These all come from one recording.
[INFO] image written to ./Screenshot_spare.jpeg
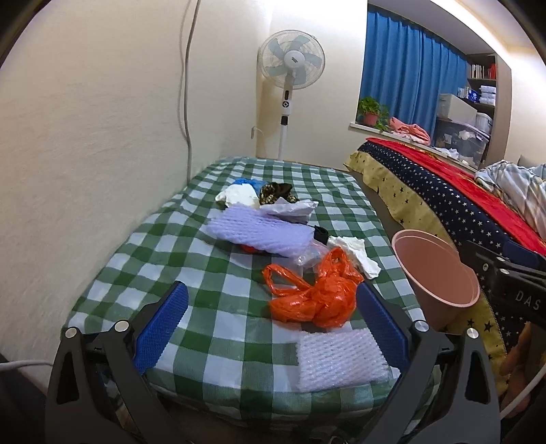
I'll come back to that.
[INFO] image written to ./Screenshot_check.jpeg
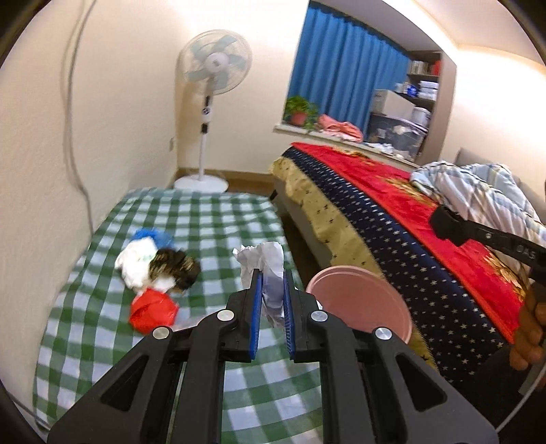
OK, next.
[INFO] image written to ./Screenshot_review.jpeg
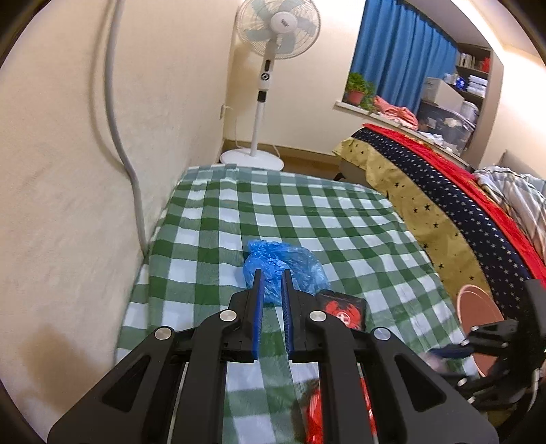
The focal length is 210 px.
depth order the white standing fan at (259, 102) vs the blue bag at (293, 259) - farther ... the white standing fan
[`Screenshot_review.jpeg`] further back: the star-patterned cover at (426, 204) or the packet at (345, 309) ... the star-patterned cover
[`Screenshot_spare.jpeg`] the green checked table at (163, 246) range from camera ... 10.8 inches
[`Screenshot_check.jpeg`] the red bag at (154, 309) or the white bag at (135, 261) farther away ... the white bag
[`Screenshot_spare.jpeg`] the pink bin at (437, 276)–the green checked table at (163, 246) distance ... 24.2 inches
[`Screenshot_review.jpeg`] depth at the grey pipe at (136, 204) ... 8.0 inches
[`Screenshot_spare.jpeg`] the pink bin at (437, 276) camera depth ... 16.3 inches
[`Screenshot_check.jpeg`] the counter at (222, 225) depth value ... 20.1 inches
